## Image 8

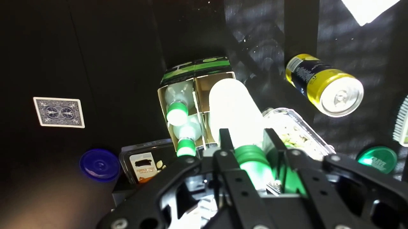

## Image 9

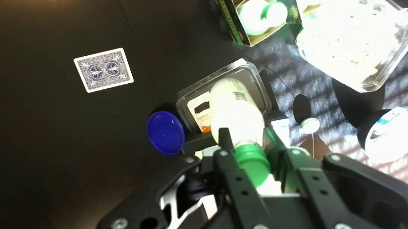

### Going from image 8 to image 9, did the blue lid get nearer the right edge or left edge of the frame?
Right edge.

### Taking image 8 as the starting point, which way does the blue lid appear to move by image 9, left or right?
Right.

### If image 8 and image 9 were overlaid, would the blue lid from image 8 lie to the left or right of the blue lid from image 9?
Left.

